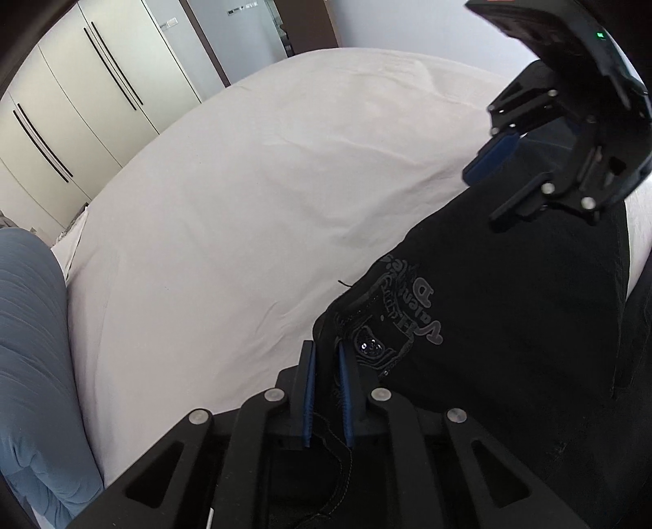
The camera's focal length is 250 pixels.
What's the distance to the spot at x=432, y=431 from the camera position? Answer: Maybe 2.4 in.
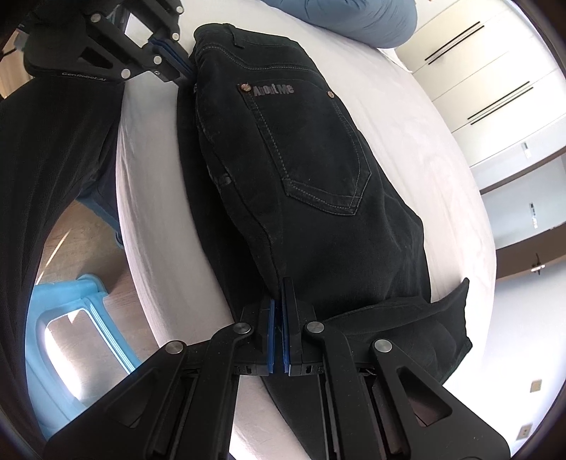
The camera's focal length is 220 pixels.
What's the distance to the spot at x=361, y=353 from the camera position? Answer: Maybe 2.6 in.
